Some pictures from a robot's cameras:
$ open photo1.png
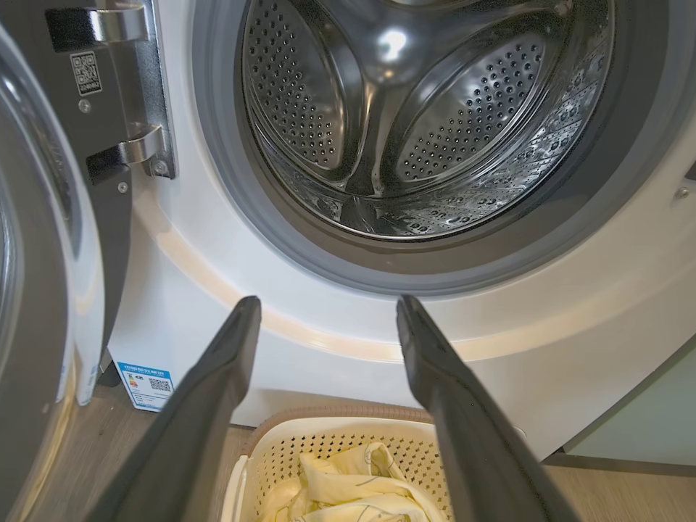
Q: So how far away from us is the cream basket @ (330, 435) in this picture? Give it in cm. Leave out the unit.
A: 43.6
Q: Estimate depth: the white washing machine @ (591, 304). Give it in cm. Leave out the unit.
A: 33.1
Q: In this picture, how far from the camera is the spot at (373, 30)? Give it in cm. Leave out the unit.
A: 52.3
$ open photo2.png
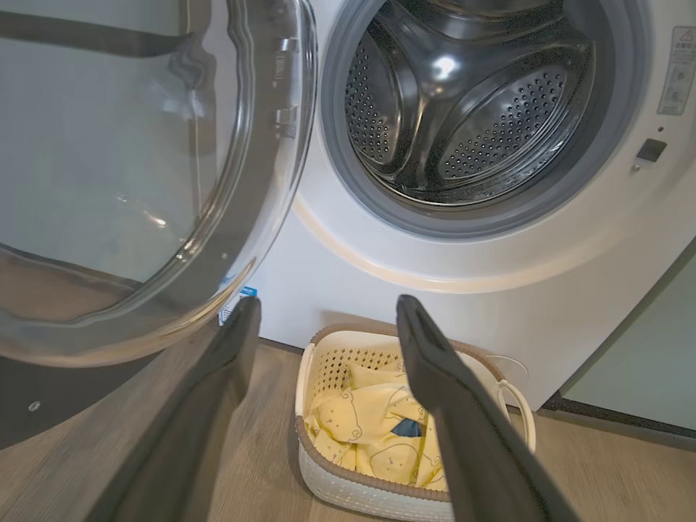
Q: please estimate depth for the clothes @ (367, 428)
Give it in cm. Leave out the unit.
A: 48.7
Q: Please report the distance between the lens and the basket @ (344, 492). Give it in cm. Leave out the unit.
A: 42.6
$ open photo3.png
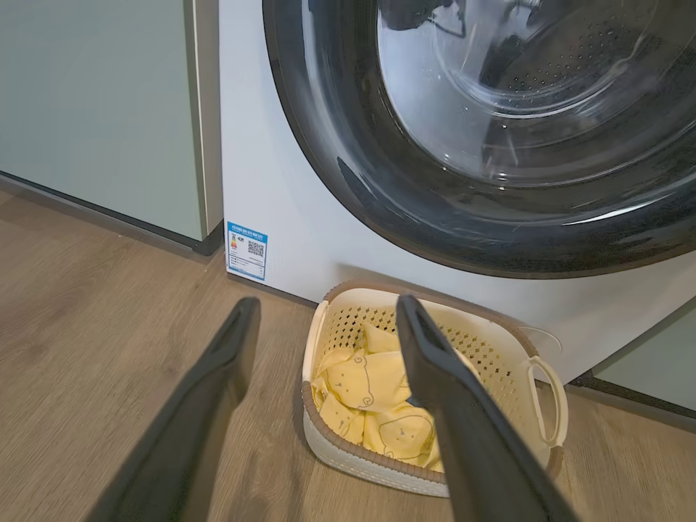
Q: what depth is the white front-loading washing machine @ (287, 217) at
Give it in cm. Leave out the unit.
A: 50.0
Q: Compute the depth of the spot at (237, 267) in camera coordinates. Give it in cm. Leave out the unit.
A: 61.7
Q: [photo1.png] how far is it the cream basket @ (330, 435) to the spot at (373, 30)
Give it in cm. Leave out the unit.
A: 57.1
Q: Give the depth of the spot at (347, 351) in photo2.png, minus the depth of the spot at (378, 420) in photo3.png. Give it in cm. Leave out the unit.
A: 11.8
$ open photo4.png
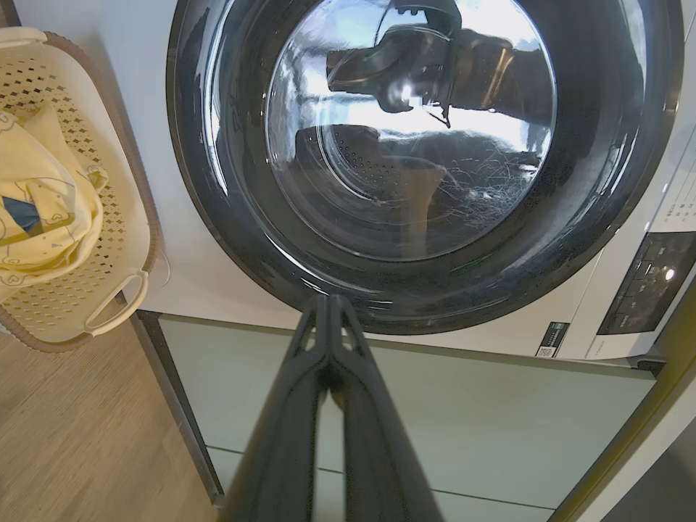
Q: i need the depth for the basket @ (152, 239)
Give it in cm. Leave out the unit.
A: 49.2
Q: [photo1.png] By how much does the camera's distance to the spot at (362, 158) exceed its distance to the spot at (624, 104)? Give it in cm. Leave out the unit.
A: 39.9
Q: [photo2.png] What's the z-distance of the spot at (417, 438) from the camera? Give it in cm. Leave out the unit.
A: 48.4
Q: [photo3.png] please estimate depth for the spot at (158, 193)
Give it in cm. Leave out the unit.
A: 53.6
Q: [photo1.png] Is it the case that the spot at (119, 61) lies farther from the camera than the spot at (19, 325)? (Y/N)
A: Y
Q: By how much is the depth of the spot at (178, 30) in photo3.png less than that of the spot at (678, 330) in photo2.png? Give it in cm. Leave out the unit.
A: 14.0
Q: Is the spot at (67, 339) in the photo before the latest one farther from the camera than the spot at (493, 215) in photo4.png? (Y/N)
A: Y
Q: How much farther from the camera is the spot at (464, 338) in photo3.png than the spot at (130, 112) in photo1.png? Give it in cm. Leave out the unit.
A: 31.5
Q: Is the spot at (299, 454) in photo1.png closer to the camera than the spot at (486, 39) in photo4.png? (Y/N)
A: N
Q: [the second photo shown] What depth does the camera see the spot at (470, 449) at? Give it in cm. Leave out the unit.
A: 6.4
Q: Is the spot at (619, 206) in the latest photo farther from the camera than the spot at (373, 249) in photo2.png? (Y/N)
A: N
